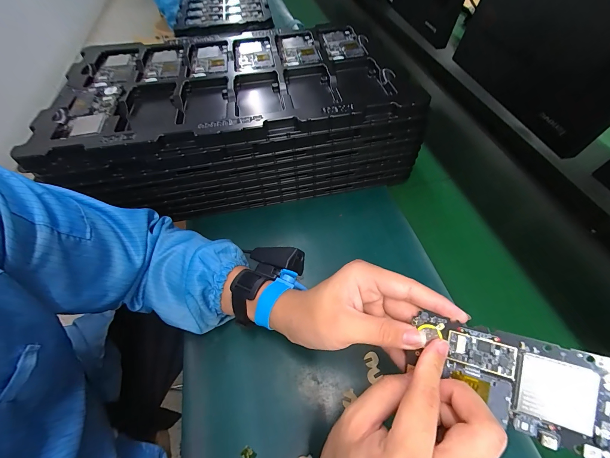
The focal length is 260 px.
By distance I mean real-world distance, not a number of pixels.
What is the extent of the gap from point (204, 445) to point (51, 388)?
158 millimetres

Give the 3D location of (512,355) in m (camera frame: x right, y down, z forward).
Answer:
(0.154, 0.093, 0.196)

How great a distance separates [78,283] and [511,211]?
72.1 cm

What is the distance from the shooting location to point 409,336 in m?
0.219

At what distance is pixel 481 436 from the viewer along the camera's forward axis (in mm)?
158

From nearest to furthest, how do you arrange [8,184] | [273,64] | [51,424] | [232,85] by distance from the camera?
[8,184], [51,424], [232,85], [273,64]

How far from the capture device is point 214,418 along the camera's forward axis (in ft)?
0.978

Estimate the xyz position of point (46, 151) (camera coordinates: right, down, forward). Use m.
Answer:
(-0.330, -0.099, 0.337)

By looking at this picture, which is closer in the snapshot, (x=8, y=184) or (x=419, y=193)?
(x=8, y=184)

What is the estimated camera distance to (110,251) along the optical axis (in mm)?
292

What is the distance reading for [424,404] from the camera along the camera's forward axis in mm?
176

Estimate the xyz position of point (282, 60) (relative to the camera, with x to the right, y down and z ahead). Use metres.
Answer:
(-0.041, -0.309, 0.484)

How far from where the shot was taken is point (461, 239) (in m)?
0.479

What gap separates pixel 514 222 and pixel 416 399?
531 millimetres

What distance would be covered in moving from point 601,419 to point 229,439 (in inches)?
12.39

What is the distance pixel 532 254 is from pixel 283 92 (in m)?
0.569

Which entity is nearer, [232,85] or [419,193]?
[232,85]

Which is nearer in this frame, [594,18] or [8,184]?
[8,184]

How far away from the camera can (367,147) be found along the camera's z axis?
1.339ft

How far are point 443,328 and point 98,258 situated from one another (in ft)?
1.120

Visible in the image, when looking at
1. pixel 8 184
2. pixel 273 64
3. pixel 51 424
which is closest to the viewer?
pixel 8 184

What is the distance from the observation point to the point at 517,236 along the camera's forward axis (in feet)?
1.782

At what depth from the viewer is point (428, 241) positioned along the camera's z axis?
47.4cm
